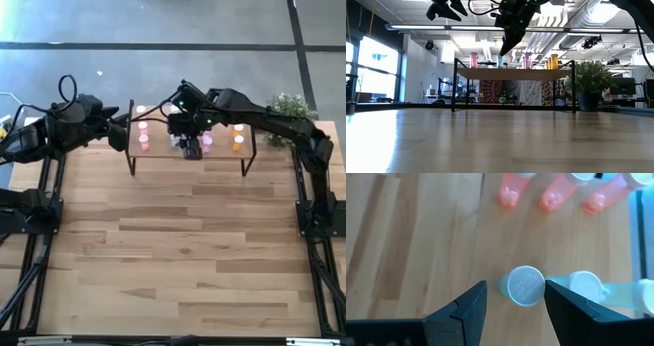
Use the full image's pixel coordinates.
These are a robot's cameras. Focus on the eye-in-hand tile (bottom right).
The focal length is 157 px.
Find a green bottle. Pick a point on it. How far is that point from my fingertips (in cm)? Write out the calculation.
Where the fingertips would meet: at (518, 286), depth ≈ 10.9 cm
Green bottle: at (525, 285), depth ≈ 10.2 cm
Forward = object depth - fingertip depth = 10.2 - 10.9 = -0.7 cm
Right of the fingertips ≈ 0.4 cm
Down from the fingertips ≈ -0.2 cm
Total distance = sqrt(forward^2 + right^2 + down^2) = sqrt((-0.7)^2 + 0.4^2 + (-0.2)^2) = 0.8 cm
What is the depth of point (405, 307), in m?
0.271
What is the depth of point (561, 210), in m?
0.189
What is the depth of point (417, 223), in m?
0.296
